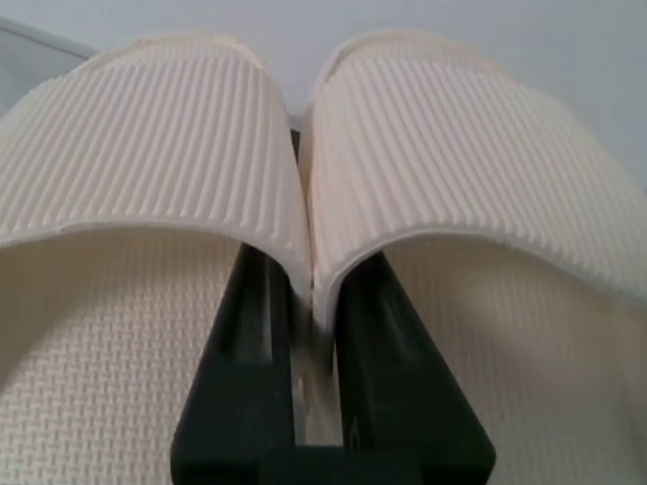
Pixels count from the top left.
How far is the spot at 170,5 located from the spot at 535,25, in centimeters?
27.5cm
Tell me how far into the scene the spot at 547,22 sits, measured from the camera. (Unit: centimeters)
36.7cm
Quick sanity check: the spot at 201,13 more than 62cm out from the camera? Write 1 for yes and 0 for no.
0
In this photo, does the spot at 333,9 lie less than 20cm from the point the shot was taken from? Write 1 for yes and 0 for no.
0
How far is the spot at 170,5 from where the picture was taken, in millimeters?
358mm
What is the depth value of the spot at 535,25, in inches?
14.4in
